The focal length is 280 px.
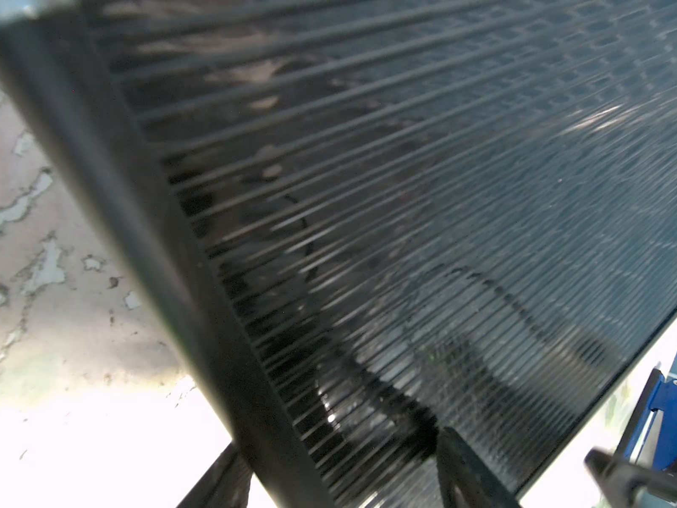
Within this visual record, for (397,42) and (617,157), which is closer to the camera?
(397,42)

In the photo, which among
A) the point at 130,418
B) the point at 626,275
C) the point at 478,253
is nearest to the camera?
the point at 478,253

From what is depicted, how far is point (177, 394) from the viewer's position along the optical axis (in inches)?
4.46

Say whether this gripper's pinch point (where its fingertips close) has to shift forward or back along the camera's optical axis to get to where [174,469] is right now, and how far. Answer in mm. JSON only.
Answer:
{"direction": "forward", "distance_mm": 23}

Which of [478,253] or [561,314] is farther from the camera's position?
[561,314]

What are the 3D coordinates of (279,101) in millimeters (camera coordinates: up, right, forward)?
(30, -12, 60)

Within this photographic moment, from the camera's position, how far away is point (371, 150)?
0.069 meters

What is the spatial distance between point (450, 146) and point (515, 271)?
0.049m

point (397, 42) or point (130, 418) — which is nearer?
point (397, 42)

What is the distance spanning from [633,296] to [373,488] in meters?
0.153

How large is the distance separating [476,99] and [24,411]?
0.550 ft

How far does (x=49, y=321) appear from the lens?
0.095m

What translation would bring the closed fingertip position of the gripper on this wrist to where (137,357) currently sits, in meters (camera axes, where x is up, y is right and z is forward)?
(0.017, -0.077, 0.012)

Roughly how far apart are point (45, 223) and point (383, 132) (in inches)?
4.15

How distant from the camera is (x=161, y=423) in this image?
113 mm

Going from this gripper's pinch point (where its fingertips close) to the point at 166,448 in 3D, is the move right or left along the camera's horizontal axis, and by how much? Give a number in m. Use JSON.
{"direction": "left", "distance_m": 0.072}

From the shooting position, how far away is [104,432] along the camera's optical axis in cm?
10.6

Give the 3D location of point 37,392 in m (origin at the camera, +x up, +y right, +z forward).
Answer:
(-0.043, -0.100, 0.097)

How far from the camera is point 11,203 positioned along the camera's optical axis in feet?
0.286

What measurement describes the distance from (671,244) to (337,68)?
192mm

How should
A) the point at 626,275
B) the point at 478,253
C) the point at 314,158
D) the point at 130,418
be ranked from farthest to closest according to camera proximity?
the point at 626,275 > the point at 130,418 > the point at 478,253 > the point at 314,158

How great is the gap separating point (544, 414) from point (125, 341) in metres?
0.170

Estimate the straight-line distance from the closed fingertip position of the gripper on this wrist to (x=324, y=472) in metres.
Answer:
0.021

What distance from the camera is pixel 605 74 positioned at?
96 millimetres

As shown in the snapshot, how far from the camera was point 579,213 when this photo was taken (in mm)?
105

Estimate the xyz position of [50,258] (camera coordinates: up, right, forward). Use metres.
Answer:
(-0.001, -0.091, 0.093)

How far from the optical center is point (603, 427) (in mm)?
334
